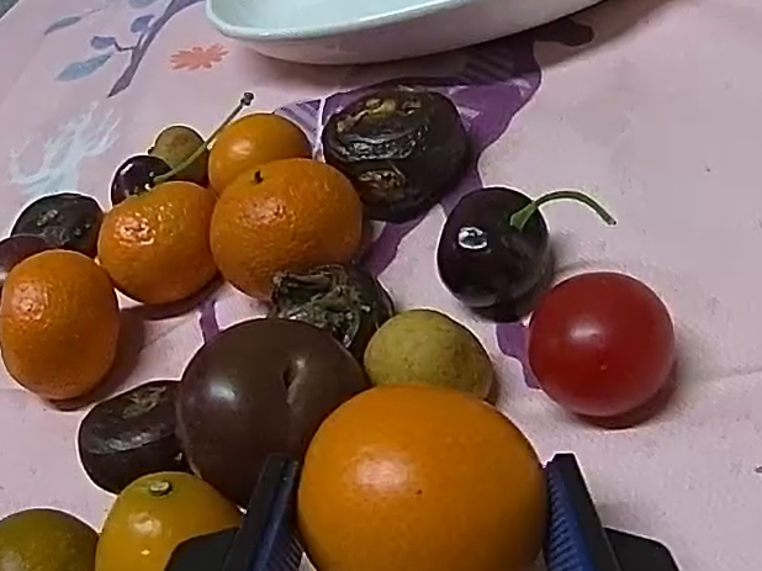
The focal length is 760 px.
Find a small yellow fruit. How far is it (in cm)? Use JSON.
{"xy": [422, 348], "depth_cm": 15.5}
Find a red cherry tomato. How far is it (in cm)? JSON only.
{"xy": [601, 331], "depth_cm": 13.9}
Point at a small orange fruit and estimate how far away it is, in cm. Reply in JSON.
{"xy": [422, 487], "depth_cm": 10.1}
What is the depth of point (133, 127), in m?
0.346
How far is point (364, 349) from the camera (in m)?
0.174
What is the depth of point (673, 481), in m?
0.135
